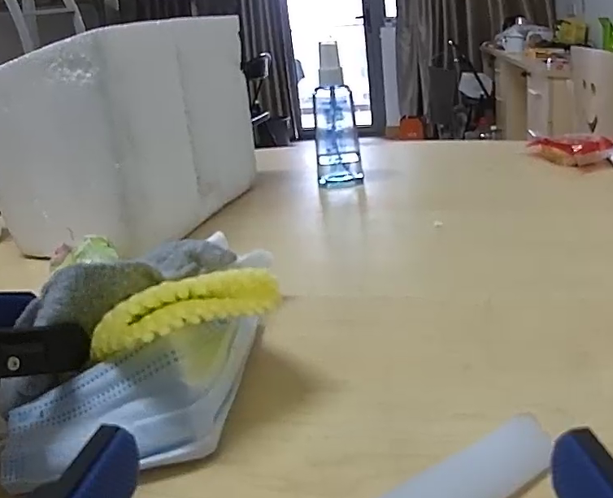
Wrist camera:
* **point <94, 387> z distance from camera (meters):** 0.175
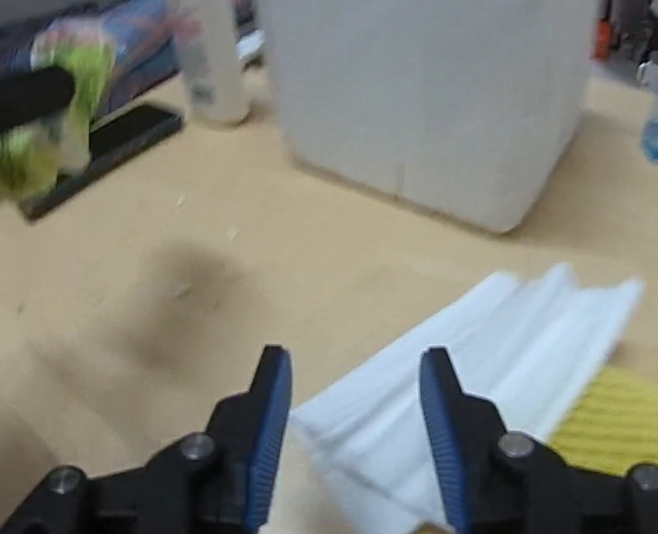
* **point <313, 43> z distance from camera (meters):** 0.232
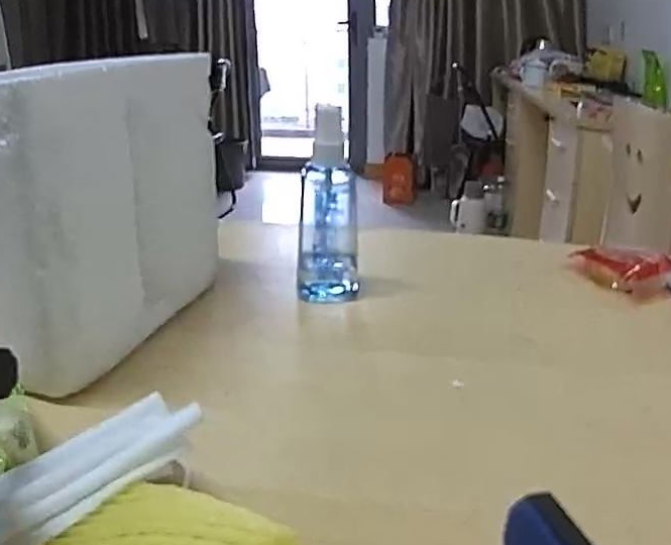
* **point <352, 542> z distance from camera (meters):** 0.217
